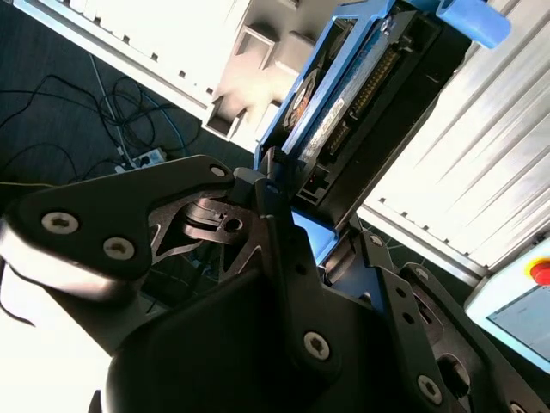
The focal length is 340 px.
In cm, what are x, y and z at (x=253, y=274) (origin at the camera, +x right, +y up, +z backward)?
(-0.5, -1.8, -8.5)

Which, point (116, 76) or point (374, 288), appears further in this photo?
point (116, 76)

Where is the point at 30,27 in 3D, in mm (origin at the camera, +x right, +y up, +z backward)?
(-825, 598, -1143)

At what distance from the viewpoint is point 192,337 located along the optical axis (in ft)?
0.206

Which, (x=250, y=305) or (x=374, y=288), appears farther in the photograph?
(x=374, y=288)

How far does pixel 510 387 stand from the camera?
88 mm

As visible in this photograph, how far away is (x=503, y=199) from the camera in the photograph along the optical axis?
45.9cm

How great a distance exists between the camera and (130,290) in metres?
0.067

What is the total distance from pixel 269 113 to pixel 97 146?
44.94 inches

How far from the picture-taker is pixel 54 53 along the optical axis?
1.176 m

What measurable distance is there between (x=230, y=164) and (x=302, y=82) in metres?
1.156

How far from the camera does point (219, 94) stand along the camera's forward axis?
426mm

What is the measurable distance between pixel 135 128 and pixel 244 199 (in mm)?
1312

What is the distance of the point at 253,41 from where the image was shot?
0.389 m

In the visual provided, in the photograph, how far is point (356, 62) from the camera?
0.130 meters

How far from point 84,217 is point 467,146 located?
1.529ft

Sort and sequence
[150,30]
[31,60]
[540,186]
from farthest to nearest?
[31,60] → [540,186] → [150,30]
